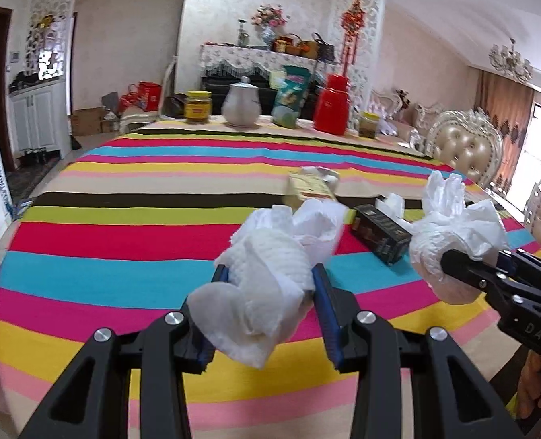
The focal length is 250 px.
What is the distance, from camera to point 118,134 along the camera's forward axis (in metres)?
2.944

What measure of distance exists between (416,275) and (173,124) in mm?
766

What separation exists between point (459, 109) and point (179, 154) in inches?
220.80

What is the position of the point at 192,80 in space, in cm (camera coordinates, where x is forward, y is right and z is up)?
(228.3, -84.6, 149.2)

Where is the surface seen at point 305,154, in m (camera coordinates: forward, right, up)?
(0.619, 0.089, 0.168)

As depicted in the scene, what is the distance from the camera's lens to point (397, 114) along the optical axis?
320.0 centimetres

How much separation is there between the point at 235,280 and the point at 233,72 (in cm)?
251.5

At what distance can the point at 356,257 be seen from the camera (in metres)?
0.301

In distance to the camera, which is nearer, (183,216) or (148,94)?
(183,216)

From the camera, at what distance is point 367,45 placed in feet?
6.386

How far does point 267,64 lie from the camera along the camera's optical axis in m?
2.176

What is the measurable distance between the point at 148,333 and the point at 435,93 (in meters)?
5.010

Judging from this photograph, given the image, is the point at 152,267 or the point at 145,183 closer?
the point at 152,267

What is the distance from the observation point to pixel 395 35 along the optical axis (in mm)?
2644

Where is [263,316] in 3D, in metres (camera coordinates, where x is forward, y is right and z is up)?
(0.095, -0.003, -0.039)

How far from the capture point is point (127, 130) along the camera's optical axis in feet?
7.793

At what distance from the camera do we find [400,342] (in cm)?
6.9

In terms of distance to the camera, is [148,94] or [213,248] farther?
[148,94]

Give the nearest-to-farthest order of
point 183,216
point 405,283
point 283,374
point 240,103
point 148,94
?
point 283,374, point 405,283, point 183,216, point 240,103, point 148,94

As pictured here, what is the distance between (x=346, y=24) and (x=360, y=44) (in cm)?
37.3

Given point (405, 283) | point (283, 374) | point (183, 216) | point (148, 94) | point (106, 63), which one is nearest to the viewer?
point (283, 374)

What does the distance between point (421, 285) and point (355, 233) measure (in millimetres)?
119

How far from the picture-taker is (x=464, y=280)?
0.417ft
